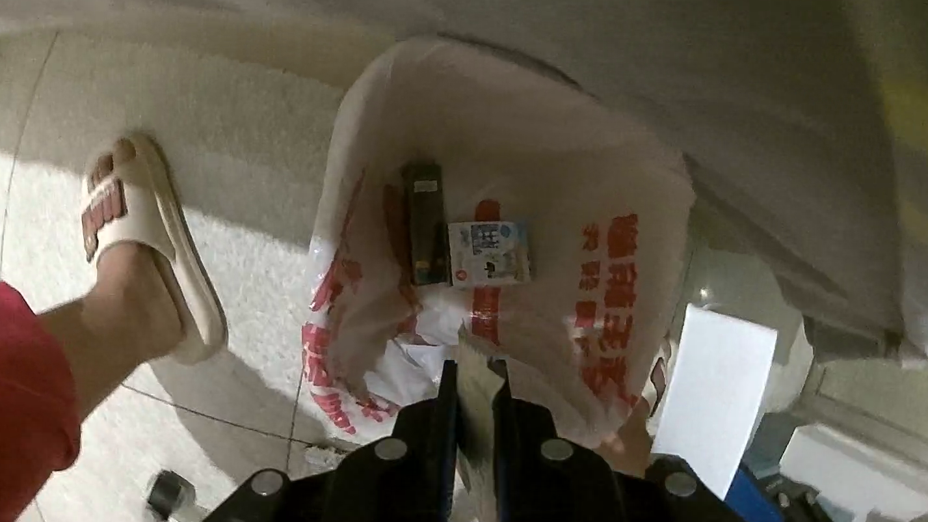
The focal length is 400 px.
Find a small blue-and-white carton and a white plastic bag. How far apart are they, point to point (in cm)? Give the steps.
Small blue-and-white carton: at (488, 252), depth ≈ 37.4 cm
White plastic bag: at (609, 199), depth ≈ 31.2 cm
Gap across the image ≈ 10.5 cm
Depth gap = 37.4 - 31.2 = 6.2 cm
Total distance = √(gap across the image² + depth gap²) = √(10.5² + 6.2²) = 12.2 cm
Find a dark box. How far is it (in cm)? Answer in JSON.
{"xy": [424, 225], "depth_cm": 37.6}
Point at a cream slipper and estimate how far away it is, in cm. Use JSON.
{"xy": [147, 238], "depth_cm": 26.5}
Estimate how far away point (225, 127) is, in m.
0.33
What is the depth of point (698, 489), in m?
0.06
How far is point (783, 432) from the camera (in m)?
0.68
